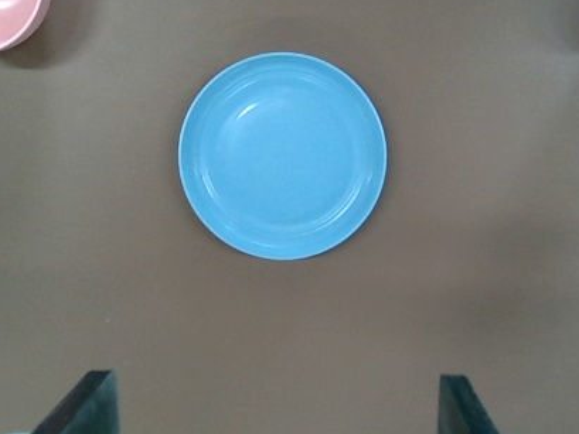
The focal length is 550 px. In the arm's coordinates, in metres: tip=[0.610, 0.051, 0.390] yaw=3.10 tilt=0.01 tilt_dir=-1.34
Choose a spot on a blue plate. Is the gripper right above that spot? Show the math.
Blue plate: pixel (282, 157)
Going straight down, the gripper lands at: (306, 207)
Offset right in the image ≈ -0.022 m
Offset up in the image ≈ 0.051 m
Image right, in the arm's axes = (cos(yaw), sin(yaw)) = (cos(3.10), sin(3.10)) = (-0.999, 0.042)
Image up, in the arm's axes = (-sin(yaw), cos(yaw)) = (-0.042, -0.999)
Move = offset right * image right + offset up * image up = -0.022 * (-0.999, 0.042) + 0.051 * (-0.042, -0.999) = (0.020, -0.052) m
Goal = tip + move = (0.610, 0.051) + (0.020, -0.052) = (0.630, -0.001) m
Distance to move = sqrt(0.020^2 + (-0.052)^2) = 0.056 m
Lined up (within 0.02 m)? 0.056 >= 0.02, so no
